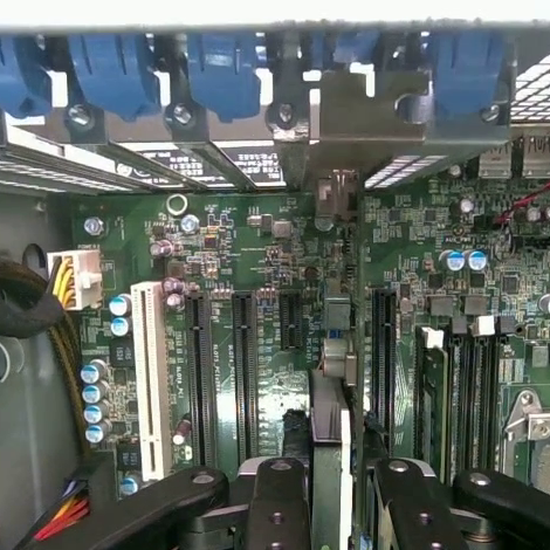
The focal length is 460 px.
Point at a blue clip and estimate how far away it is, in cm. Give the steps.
Location: (111, 70)
Edges: (78, 83), (150, 66)
Size in pixels = sqrt((150 - 78)^2 + (83 - 66)^2) = 74 px
Real size: about 1.2 cm
Distance = focal length * real size / size in pixels = 460 * 1.2 / 74 = 7.5 cm
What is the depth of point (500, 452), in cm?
21.4
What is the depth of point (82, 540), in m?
0.08
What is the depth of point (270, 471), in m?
0.10
